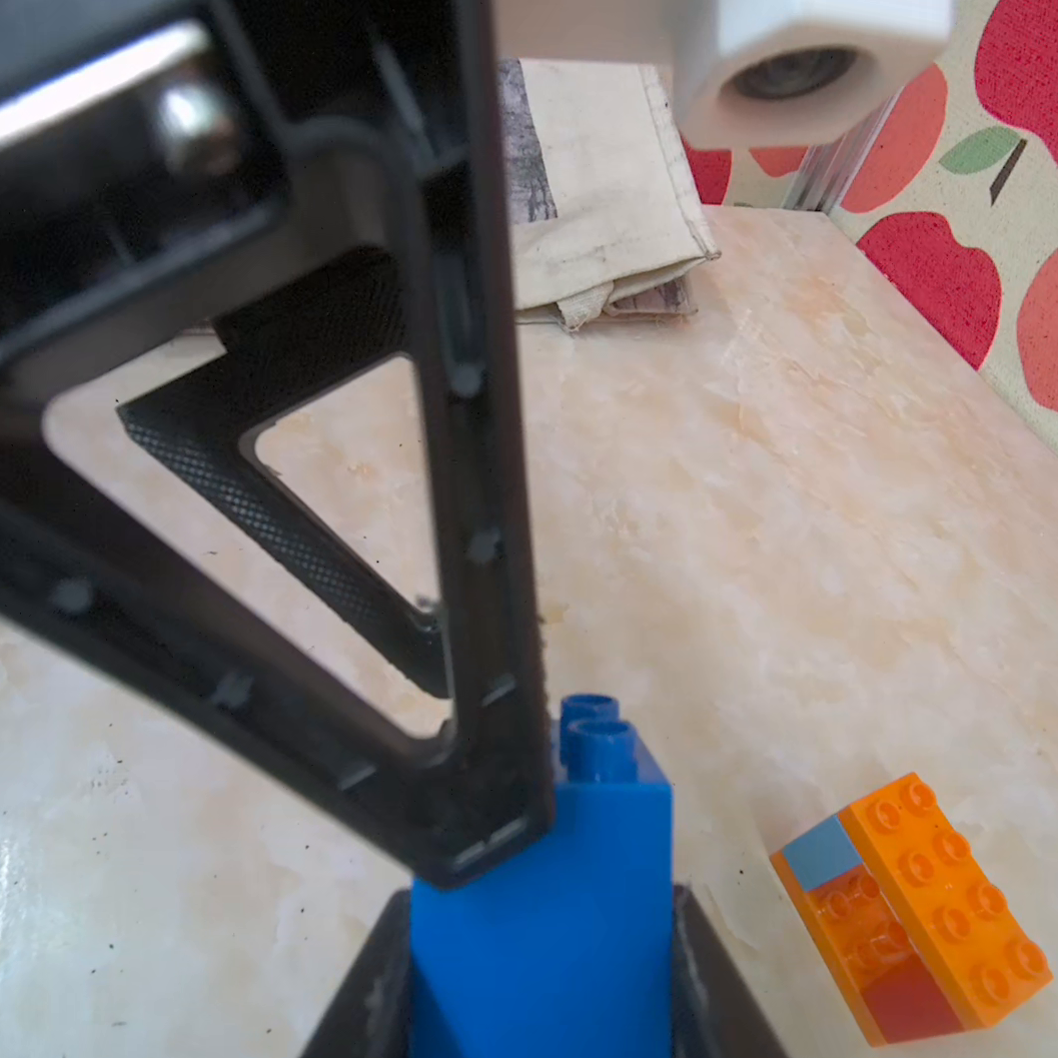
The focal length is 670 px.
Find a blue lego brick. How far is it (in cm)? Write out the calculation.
Location: (517, 921)
Edges: (410, 911), (671, 914)
Size in the image = √((671 − 410)² + (914 − 911)²) = 261 px
Actual size ≈ 3.0 cm
Distance = focal length × actual size ÷ size in the image = 670 × 3.0 ÷ 261 = 7.7 cm
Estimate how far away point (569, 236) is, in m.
0.432
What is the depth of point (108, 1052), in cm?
19.2
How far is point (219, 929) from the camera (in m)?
0.215
